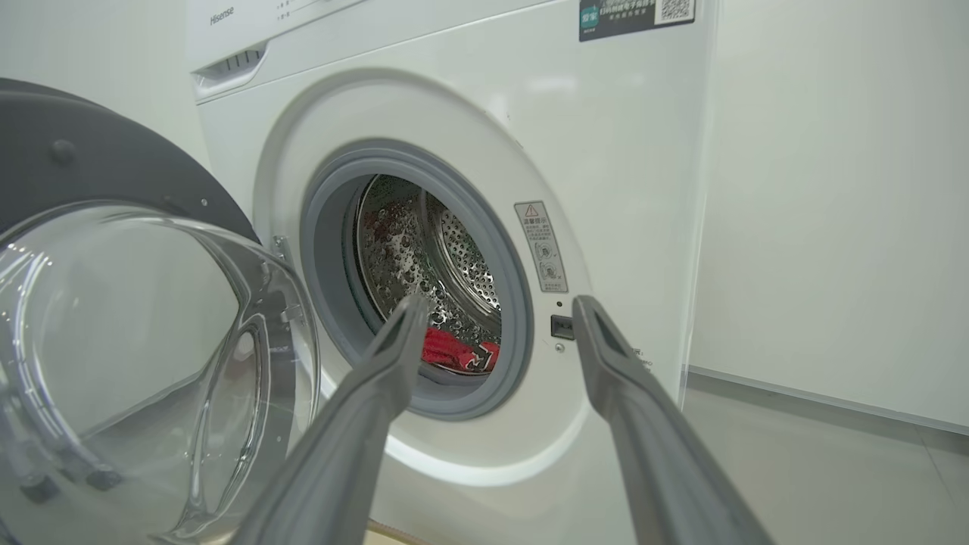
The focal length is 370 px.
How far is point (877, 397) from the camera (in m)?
0.66
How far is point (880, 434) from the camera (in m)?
0.70
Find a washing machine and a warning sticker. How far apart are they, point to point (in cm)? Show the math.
Washing machine: at (606, 151), depth ≈ 23.1 cm
Warning sticker: at (542, 247), depth ≈ 29.5 cm
Offset across the image ≈ 6.3 cm
Depth offset = 29.5 - 23.1 = 6.4 cm
Distance = sqrt(offset across the image^2 + depth offset^2) = sqrt(6.3^2 + 6.4^2) = 9.0 cm
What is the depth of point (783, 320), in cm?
70.4
